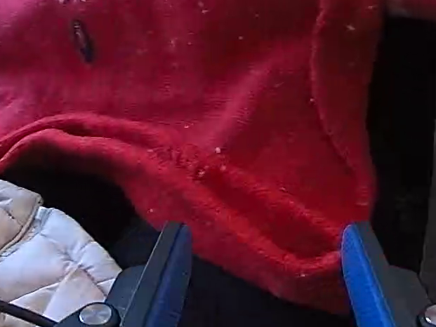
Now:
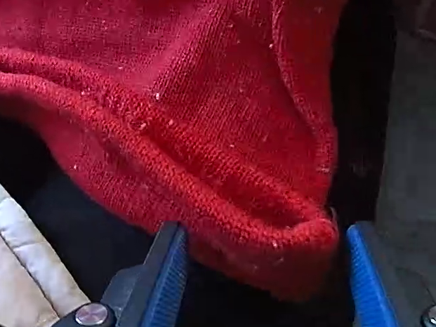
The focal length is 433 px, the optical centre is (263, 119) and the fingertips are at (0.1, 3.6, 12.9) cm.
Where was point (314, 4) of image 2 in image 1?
[347, 61]
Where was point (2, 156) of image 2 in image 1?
[85, 207]
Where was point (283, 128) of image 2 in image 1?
[328, 171]
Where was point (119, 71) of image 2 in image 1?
[184, 129]
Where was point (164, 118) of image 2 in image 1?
[225, 170]
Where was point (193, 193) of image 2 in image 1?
[243, 230]
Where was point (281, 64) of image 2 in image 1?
[321, 116]
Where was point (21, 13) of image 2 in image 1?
[92, 82]
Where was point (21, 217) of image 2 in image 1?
[104, 257]
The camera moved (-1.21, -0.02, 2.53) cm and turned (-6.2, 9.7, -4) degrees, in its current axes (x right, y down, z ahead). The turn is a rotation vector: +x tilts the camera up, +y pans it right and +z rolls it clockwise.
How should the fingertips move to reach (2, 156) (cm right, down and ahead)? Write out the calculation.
Match in image 1: (85, 207)
Lens distortion: too large to triangulate
Depth by eye ≈ 17.8 cm
Right of the camera ≈ -12.4 cm
Down from the camera ≈ 1.8 cm
From the fingertips = (right, down, depth) - fingertips = (-12.4, 1.8, 17.8) - (0.1, 3.6, 12.9) = (-12.5, -1.8, 4.9) cm
Between the fingers? no
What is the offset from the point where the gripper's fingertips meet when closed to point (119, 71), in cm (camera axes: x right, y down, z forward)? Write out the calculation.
Match in image 1: (184, 129)
Lens distortion: too large to triangulate
Depth by eye ≈ 17.0 cm
Right of the camera ≈ -5.9 cm
Down from the camera ≈ -2.0 cm
From the fingertips = (right, down, depth) - fingertips = (-5.9, -2.0, 17.0) - (0.1, 3.6, 12.9) = (-6.0, -5.6, 4.1) cm
Between the fingers? no
